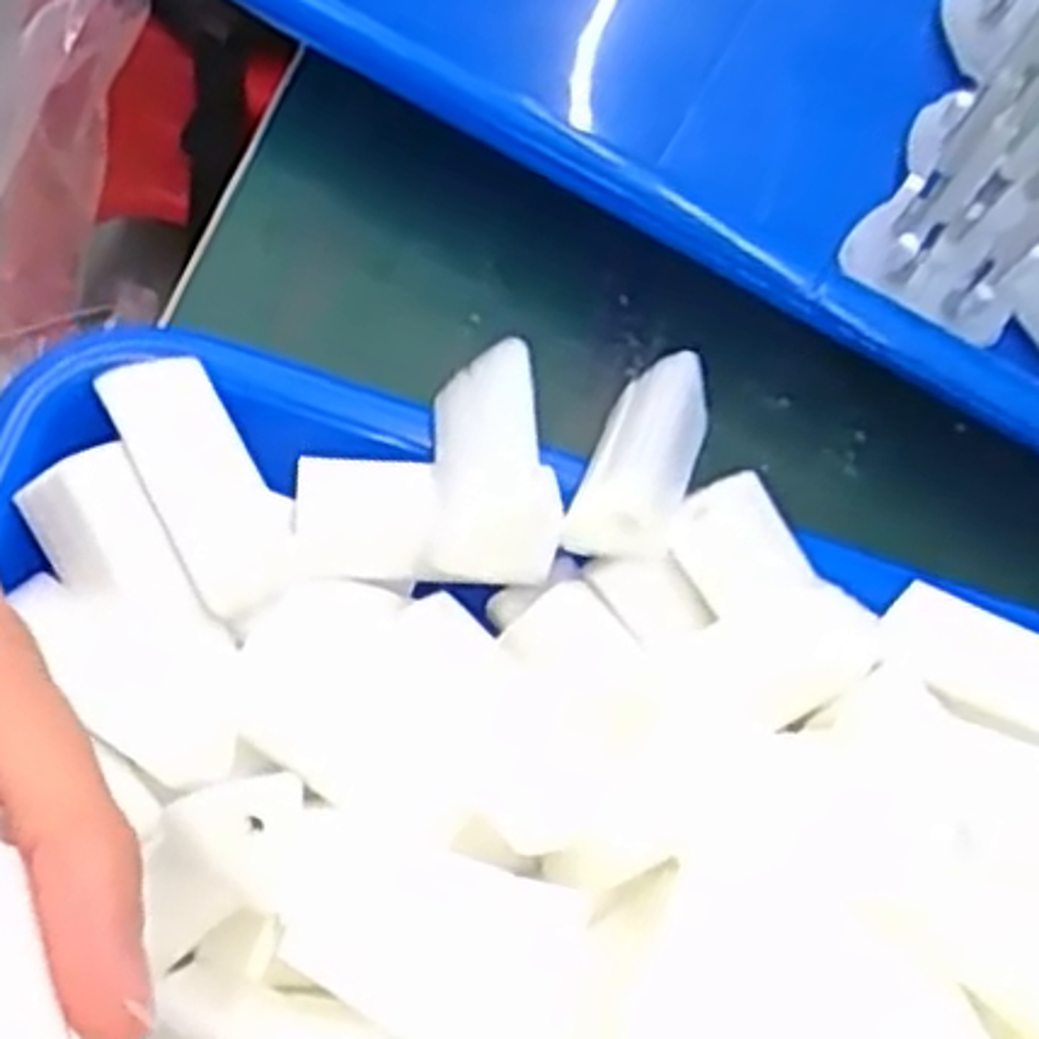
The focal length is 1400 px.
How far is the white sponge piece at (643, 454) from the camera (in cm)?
24.2
